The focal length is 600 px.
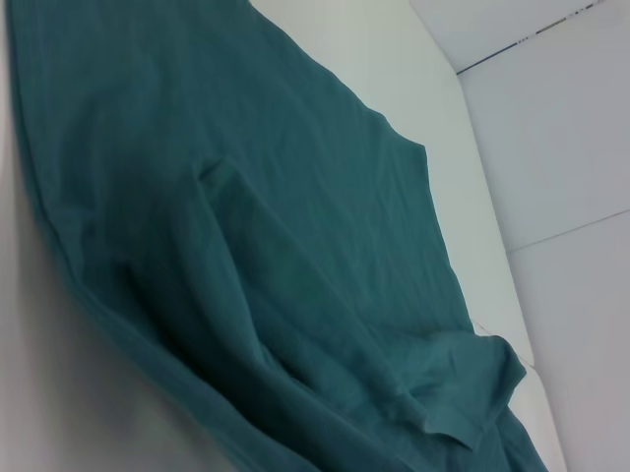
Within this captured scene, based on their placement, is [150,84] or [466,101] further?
[466,101]

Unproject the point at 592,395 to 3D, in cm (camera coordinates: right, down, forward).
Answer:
(38.0, 20.9, 81.2)

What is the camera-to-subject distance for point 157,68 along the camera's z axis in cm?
33.0

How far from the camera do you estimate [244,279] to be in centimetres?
32.5

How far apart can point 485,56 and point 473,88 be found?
5.8 centimetres

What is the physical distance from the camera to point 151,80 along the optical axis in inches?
12.68

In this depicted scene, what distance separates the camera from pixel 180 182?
0.30m

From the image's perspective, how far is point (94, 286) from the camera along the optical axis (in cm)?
24.0

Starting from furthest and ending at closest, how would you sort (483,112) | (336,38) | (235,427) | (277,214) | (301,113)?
(483,112) → (336,38) → (301,113) → (277,214) → (235,427)

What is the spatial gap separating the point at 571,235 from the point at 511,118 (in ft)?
0.79

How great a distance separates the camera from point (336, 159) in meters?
0.49

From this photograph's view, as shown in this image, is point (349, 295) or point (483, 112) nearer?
point (349, 295)

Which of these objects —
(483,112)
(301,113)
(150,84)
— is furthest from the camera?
(483,112)

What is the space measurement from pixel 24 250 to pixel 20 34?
9.8 centimetres

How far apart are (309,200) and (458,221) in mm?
392

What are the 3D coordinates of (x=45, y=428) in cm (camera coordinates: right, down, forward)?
(-8.9, 6.4, 20.4)

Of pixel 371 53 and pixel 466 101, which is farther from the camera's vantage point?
pixel 466 101

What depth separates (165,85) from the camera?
331mm

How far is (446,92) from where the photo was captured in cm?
97.9

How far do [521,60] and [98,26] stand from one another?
0.91 m

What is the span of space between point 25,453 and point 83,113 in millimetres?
146

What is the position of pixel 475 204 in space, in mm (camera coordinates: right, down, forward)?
(246, -53, 887)

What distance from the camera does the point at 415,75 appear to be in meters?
0.84
